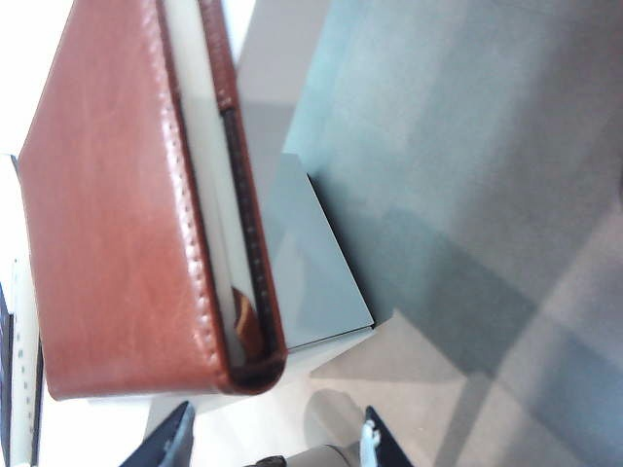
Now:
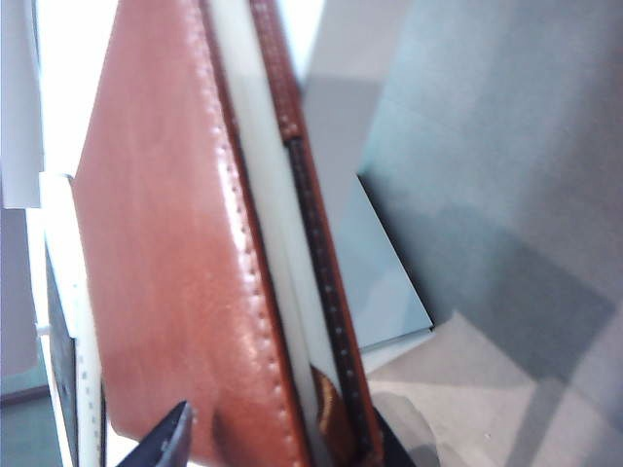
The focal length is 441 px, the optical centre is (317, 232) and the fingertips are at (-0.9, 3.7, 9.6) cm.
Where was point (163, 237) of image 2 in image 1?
[113, 195]
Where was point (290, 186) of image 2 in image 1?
[223, 147]
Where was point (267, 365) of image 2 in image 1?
[195, 282]
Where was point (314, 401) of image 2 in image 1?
[233, 311]
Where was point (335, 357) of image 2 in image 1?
[253, 282]
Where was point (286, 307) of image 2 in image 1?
[214, 241]
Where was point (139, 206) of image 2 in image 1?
[89, 168]
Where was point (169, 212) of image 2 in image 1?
[117, 170]
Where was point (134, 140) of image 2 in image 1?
[87, 107]
